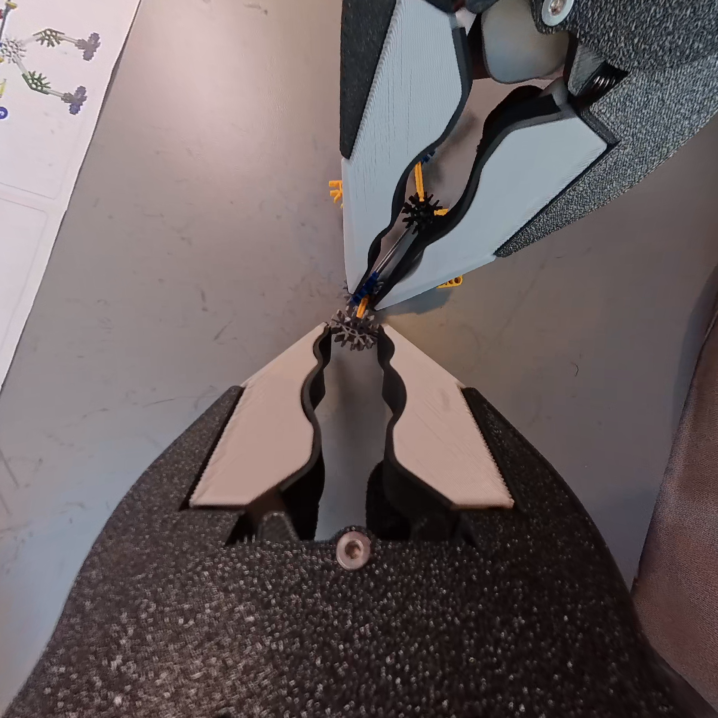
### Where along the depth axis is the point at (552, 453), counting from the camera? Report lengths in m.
0.172

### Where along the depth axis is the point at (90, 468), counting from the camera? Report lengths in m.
0.153

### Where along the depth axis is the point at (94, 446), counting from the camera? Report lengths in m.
0.154

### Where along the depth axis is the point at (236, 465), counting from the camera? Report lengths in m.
0.071

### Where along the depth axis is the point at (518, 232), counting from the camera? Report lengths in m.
0.103

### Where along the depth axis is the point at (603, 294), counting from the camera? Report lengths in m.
0.179

